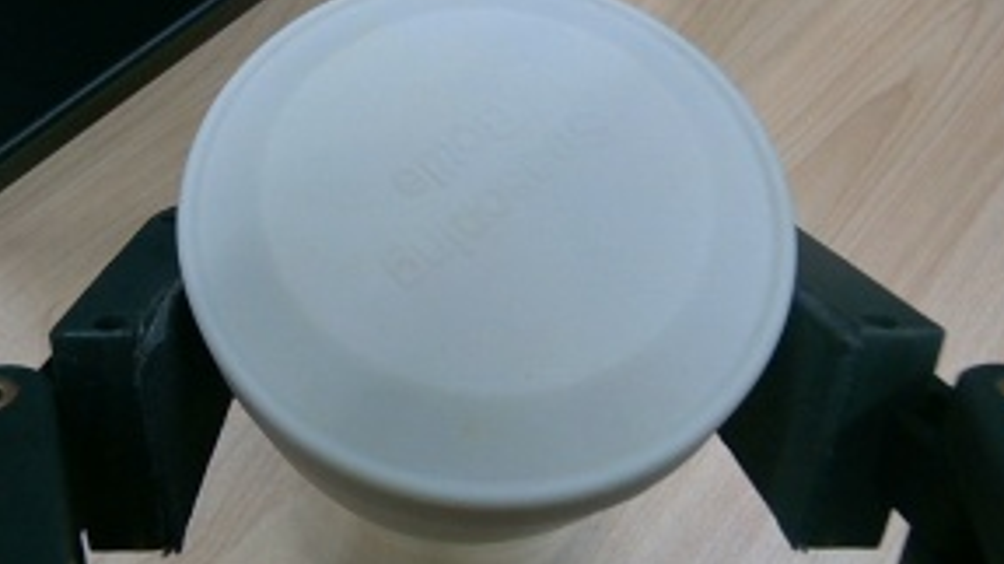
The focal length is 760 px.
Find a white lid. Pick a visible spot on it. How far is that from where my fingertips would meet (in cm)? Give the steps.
Where the fingertips would meet: at (467, 289), depth: about 11.2 cm
White lid: at (488, 225), depth: about 8.2 cm
Forward = object depth - fingertip depth = 8.2 - 11.2 = -3.0 cm
Right of the fingertips: about -0.1 cm
Down from the fingertips: about -0.9 cm
Distance = sqrt(forward^2 + right^2 + down^2) = sqrt((-3.0)^2 + (-0.1)^2 + (-0.9)^2) = 3.1 cm
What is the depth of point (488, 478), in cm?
7.1
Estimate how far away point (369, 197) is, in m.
0.084
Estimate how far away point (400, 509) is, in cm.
7.4
